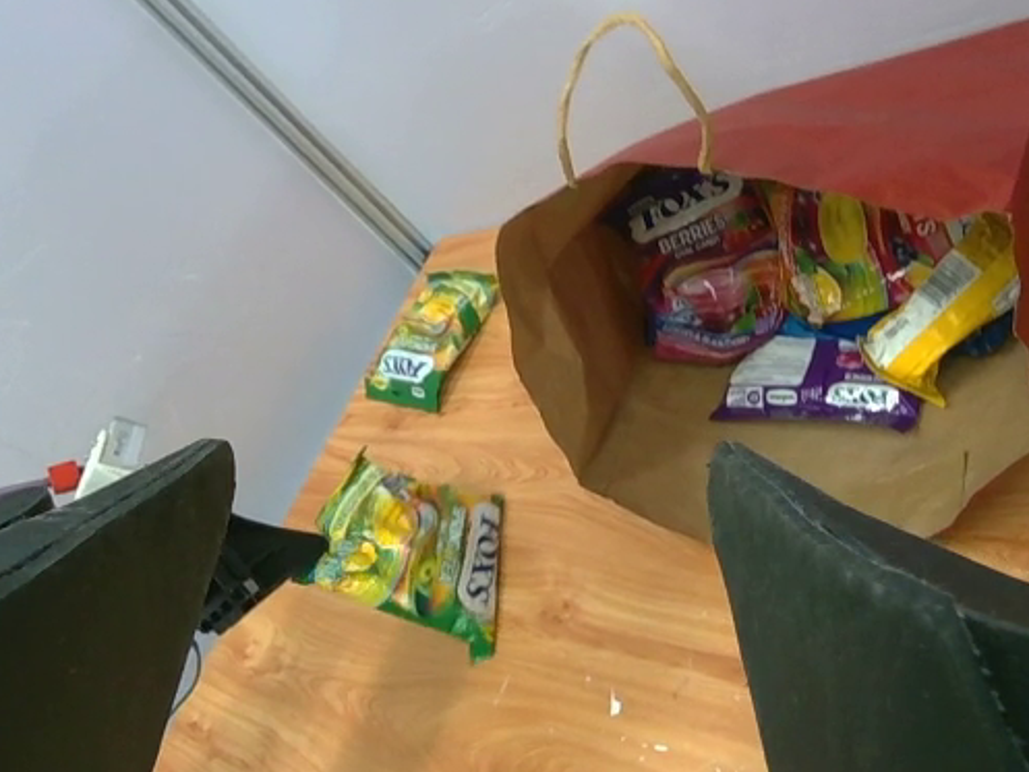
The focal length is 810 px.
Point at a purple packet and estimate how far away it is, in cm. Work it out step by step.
Position in the image: (794, 377)
Edges: (732, 376), (895, 387)
Size in the image = sqrt((895 - 732)^2 + (387 - 376)^2) = 163 px
Real size ≈ 11.1 cm
Depth = focal length * real size / size in the image = 810 * 11.1 / 163 = 55.2 cm
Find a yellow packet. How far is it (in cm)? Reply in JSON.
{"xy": [969, 288], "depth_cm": 45.3}
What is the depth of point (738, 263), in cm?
57.8
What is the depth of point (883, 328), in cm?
47.9
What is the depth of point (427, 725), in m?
0.58
